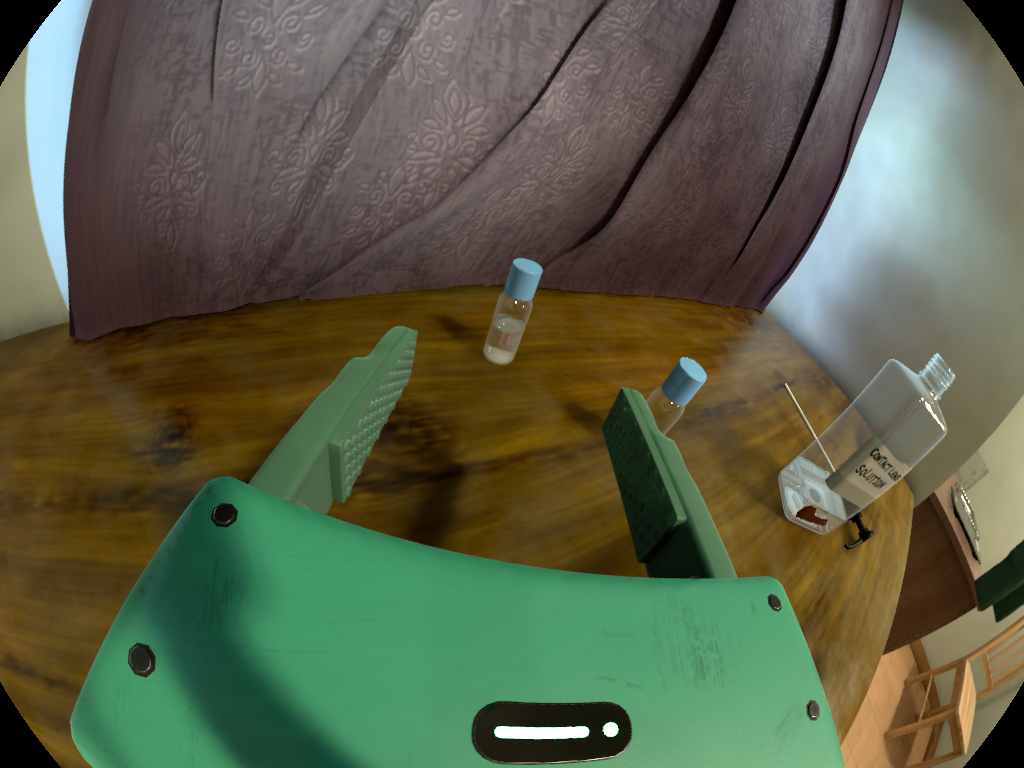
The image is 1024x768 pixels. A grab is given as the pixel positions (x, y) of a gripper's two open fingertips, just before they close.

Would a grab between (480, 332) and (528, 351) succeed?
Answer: Yes

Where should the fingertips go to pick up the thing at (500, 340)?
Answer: [[474, 339], [527, 357]]

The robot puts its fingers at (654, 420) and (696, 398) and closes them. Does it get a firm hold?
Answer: Yes

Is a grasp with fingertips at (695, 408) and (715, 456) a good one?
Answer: No

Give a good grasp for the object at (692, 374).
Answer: [[645, 380], [693, 419]]

